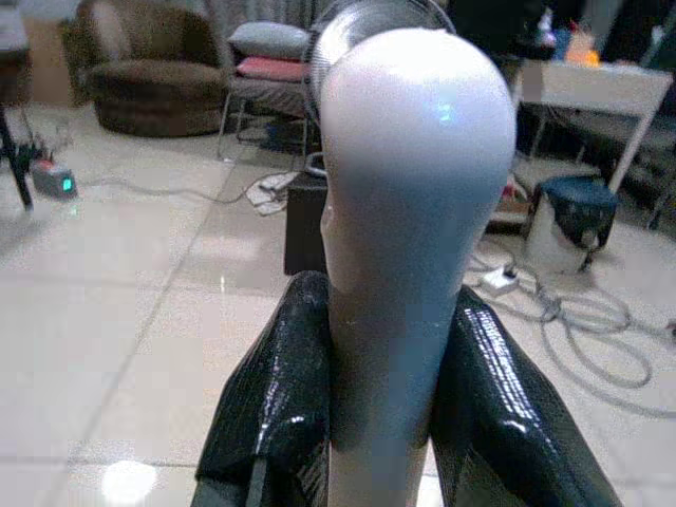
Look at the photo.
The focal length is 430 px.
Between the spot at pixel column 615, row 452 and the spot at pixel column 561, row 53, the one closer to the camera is the spot at pixel column 615, row 452.
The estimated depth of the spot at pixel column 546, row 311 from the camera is 125.0 cm.
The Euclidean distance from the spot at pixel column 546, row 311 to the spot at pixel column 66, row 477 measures 120.4 cm.
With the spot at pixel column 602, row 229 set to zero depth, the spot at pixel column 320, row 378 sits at -129.1 cm.
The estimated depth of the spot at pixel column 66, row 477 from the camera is 71.9 cm.
